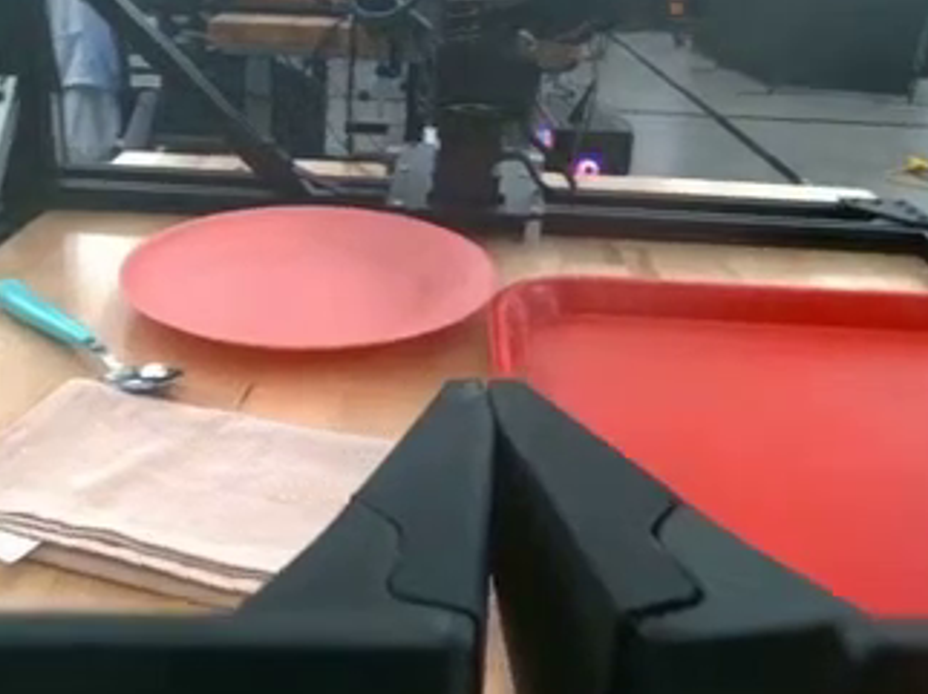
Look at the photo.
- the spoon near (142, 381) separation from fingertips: 39 cm
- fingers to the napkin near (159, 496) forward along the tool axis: 24 cm
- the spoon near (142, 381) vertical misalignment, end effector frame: 16 cm down
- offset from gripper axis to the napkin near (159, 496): 11 cm to the left and 17 cm down
